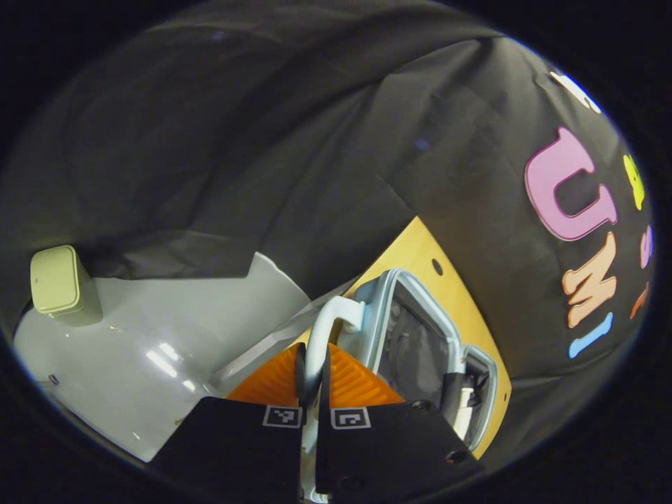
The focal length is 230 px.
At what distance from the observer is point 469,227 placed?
59.0 centimetres

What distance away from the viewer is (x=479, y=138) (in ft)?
1.45

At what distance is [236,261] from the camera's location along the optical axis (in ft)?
3.02

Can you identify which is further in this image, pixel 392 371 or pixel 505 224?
pixel 505 224

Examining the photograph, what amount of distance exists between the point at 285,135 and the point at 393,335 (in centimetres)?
58.5

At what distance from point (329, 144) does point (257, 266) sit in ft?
2.60

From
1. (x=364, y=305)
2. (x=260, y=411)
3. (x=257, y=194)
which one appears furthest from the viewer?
(x=257, y=194)

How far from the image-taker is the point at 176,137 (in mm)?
321

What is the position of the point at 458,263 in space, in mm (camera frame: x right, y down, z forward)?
(407, 41, 661)

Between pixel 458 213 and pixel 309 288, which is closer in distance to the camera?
pixel 458 213

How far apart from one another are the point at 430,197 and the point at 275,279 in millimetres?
883

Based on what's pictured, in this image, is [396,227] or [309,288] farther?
[309,288]

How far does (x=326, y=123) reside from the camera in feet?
1.77

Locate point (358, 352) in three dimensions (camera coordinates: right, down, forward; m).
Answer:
(0.020, 0.094, 0.167)

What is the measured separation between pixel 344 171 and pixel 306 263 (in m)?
0.52

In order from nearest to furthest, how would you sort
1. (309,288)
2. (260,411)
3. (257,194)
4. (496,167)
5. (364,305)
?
(260,411) → (364,305) → (496,167) → (257,194) → (309,288)

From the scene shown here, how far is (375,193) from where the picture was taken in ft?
2.28

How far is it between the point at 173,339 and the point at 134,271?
1.206 ft

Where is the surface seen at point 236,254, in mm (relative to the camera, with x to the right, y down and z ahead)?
(-422, 11, 889)

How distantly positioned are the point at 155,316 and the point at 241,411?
38.73 inches

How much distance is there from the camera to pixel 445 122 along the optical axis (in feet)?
1.55

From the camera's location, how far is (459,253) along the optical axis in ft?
2.12

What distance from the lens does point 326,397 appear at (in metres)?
0.08
